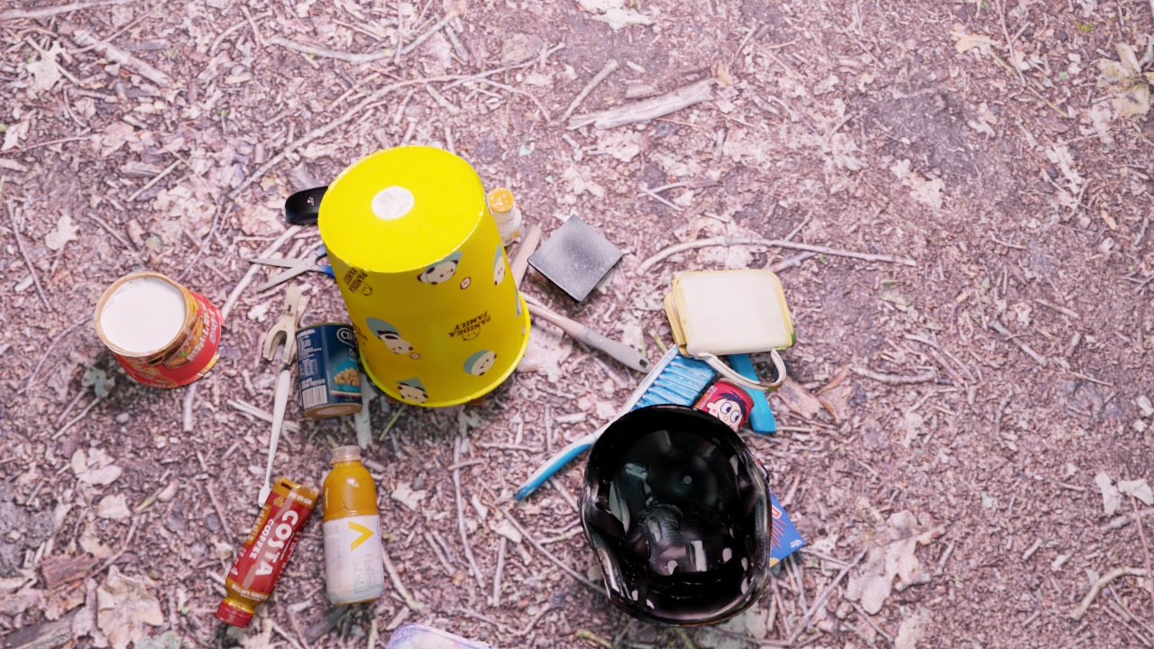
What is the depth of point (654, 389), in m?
1.077
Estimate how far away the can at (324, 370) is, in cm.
106.7
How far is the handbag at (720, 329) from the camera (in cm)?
113.3
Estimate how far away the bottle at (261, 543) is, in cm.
100.2
